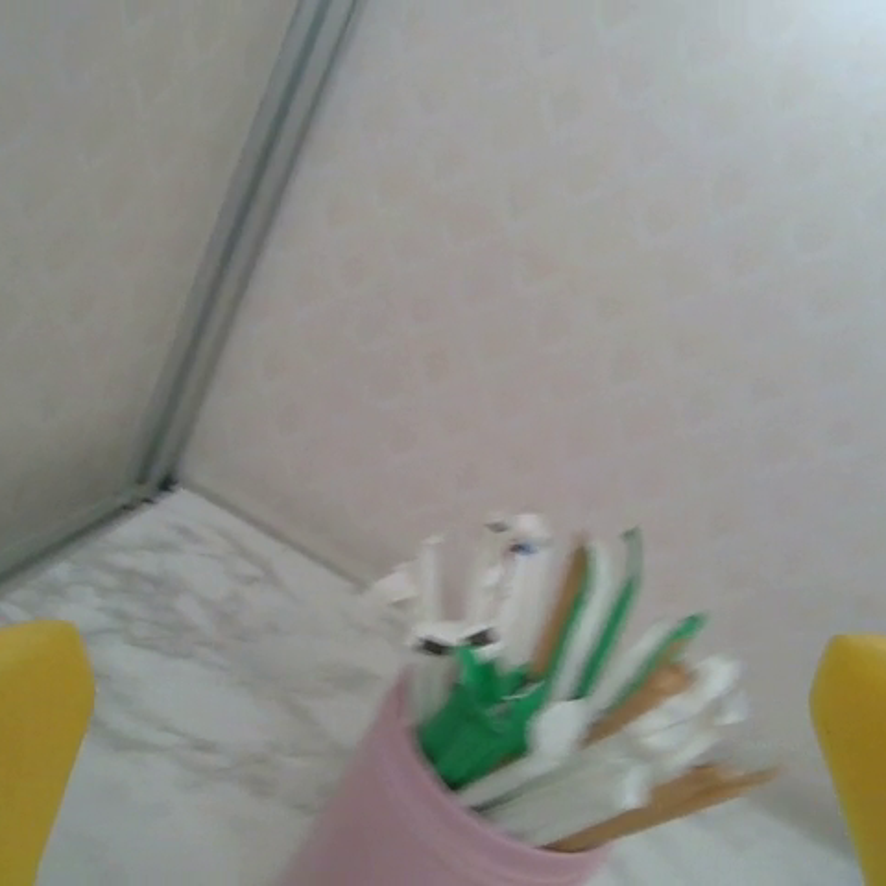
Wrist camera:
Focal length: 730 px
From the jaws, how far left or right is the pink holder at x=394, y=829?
Left: 0.021 metres.
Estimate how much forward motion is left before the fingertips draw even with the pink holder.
0.085 metres.
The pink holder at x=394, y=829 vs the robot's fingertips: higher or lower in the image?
Lower.
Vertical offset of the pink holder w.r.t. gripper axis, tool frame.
Down: 0.173 metres.
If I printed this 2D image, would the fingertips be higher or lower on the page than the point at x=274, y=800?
Higher.
